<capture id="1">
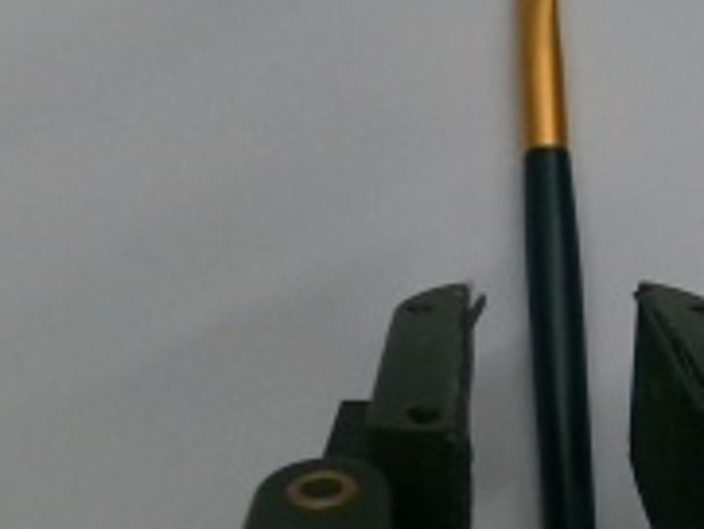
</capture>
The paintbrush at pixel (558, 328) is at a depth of 122 millimetres.
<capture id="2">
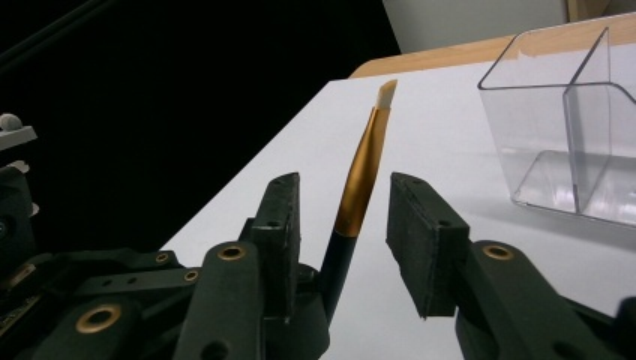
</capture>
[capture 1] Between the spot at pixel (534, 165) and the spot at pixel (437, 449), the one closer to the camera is the spot at pixel (437, 449).
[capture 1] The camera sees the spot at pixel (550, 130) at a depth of 133 millimetres.
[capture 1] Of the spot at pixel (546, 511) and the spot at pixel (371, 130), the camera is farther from the spot at pixel (371, 130).
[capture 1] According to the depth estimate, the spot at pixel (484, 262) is 130 millimetres from the camera.
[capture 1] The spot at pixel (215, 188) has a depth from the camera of 139 millimetres.
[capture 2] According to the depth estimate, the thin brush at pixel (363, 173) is 86 millimetres from the camera.
